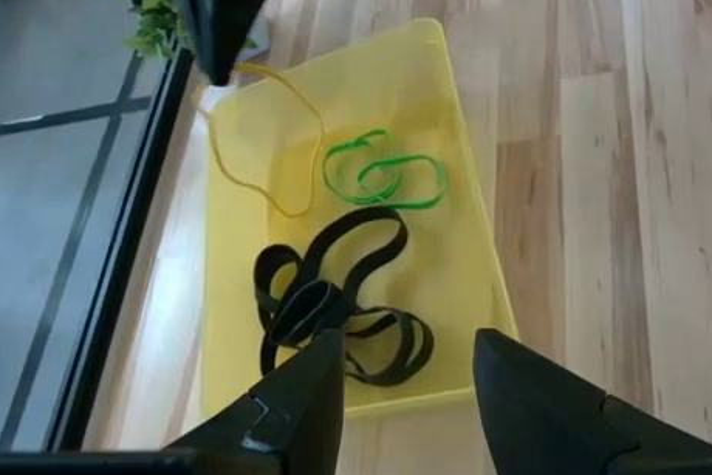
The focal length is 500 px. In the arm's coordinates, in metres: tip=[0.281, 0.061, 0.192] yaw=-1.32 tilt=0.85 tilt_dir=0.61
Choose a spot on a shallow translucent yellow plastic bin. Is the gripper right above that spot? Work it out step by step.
Shallow translucent yellow plastic bin: pixel (378, 84)
Where the gripper would land: (530, 446)
Gap right in the picture ≈ -0.076 m
Gap up in the picture ≈ 0.265 m
Picture right, in the arm's axes = (cos(yaw), sin(yaw)) = (cos(-1.32), sin(-1.32)) = (0.248, -0.969)
Picture up, in the arm's axes = (-sin(yaw), cos(yaw)) = (0.969, 0.248)
Move = gap right · picture right + gap up · picture up = -0.076 · (0.248, -0.969) + 0.265 · (0.969, 0.248) = (0.238, 0.139) m
Goal = tip + move = (0.281, 0.061) + (0.238, 0.139) = (0.519, 0.200) m
Distance to move = √(0.238² + 0.139²) = 0.276 m
Lined up (within 0.02 m)? 0.276 ≥ 0.02, so no
